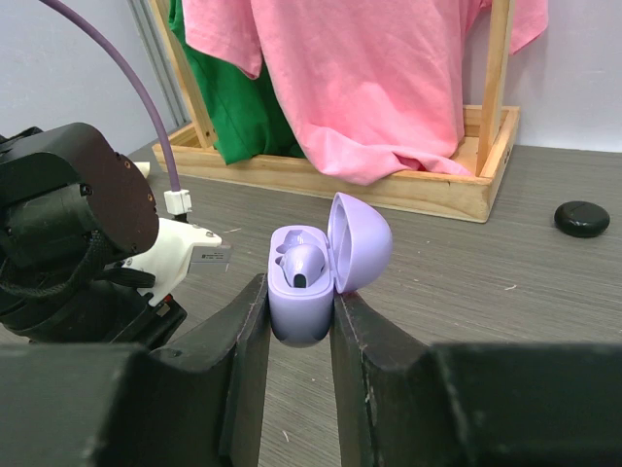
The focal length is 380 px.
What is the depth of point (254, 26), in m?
0.44
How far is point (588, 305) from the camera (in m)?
0.33
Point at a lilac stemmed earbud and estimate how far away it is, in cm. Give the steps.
Pixel: (303, 263)
Endpoints: (283, 272), (324, 259)
Apparent size = sqrt((324 - 283)**2 + (272 - 259)**2) = 43 px
True size ~ 1.3 cm
Depth = focal length * true size / apparent size = 380 * 1.3 / 43 = 11.5 cm
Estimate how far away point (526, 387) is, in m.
0.03
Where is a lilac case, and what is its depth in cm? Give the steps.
Pixel: (357, 248)
Endpoints: (271, 315), (369, 206)
Apparent size = sqrt((369 - 271)**2 + (315 - 206)**2) = 147 px
True size ~ 4.5 cm
Depth = focal length * true size / apparent size = 380 * 4.5 / 147 = 11.6 cm
